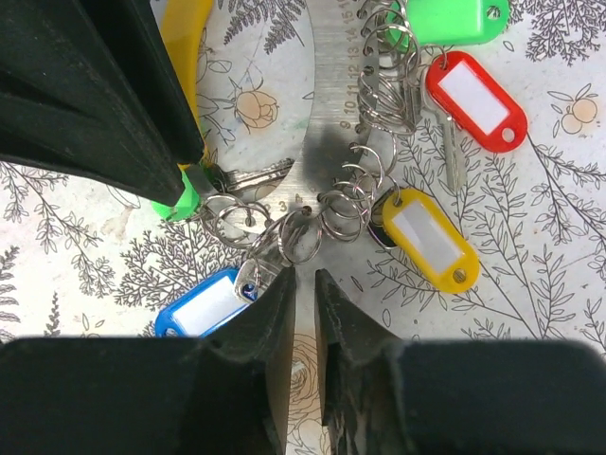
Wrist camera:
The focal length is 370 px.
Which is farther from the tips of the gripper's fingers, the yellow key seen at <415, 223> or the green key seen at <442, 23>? The green key
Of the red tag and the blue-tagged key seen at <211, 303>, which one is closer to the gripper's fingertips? The blue-tagged key
